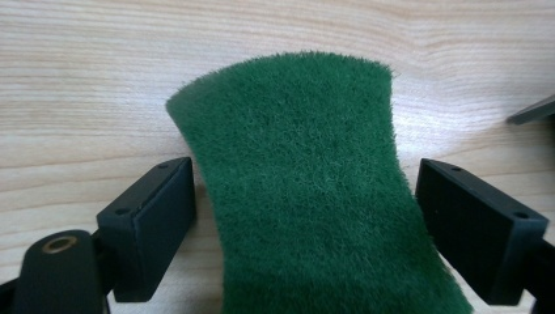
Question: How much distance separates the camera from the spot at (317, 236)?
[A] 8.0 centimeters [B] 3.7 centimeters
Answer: [A]

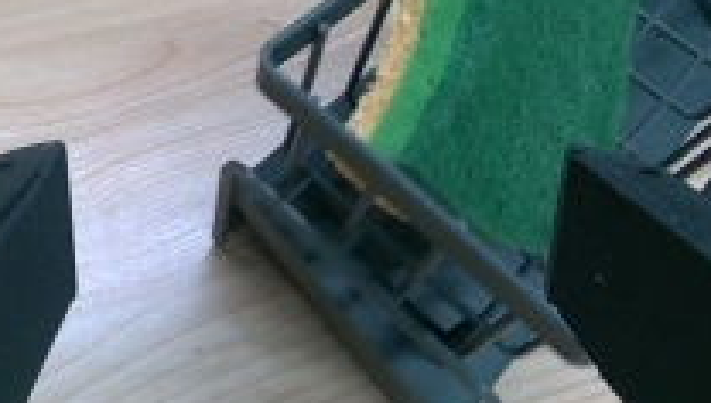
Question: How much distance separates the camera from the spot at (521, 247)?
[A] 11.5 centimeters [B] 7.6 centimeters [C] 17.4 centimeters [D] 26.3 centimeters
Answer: [C]

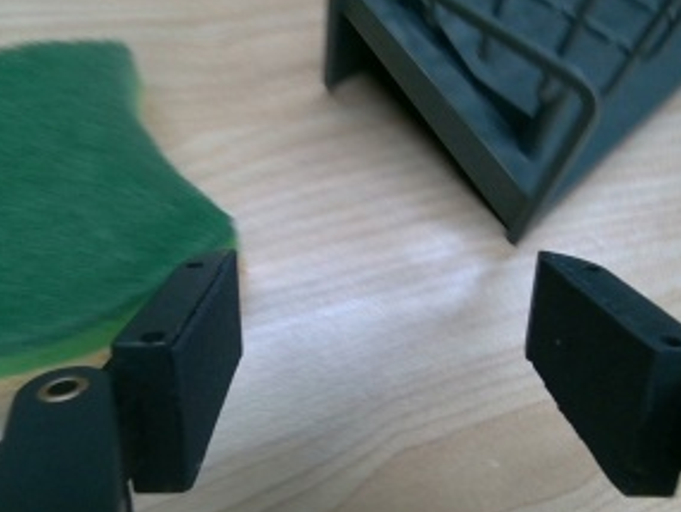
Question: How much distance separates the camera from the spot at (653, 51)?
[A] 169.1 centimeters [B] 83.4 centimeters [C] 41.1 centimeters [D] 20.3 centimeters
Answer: [D]

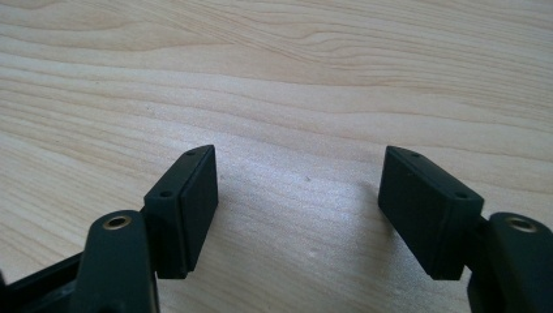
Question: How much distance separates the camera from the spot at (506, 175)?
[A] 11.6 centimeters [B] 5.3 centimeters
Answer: [A]

